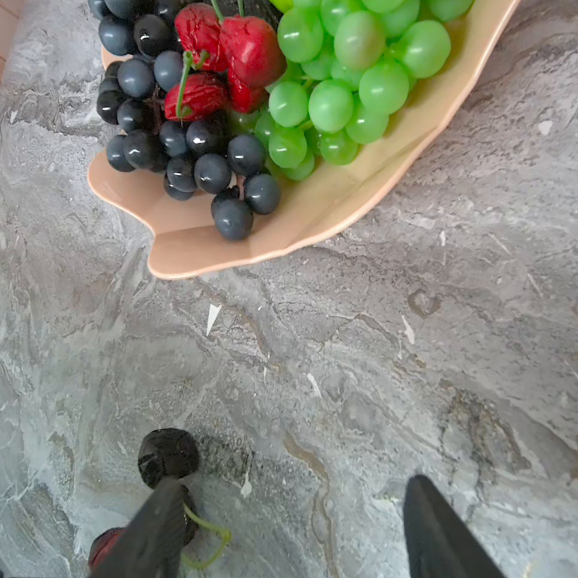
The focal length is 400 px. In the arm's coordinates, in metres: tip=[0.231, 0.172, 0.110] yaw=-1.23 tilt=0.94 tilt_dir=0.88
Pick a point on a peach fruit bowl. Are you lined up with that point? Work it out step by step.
Peach fruit bowl: pixel (174, 222)
Going straight down, the gripper lands at: (416, 455)
Gap right in the image ≈ -0.106 m
Gap up in the image ≈ 0.110 m
Image right, in the arm's axes = (cos(yaw), sin(yaw)) = (cos(-1.23), sin(-1.23)) = (0.334, -0.942)
Image up, in the arm's axes = (-sin(yaw), cos(yaw)) = (0.942, 0.334)
Move = gap right × image right + gap up × image up = -0.106 × (0.334, -0.942) + 0.110 × (0.942, 0.334) = (0.068, 0.137) m
New position = tip + move = (0.231, 0.172) + (0.068, 0.137) = (0.299, 0.309) m
Distance to move = √(0.068² + 0.137²) = 0.153 m
Lined up (within 0.02 m)? 0.153 ≥ 0.02, so no
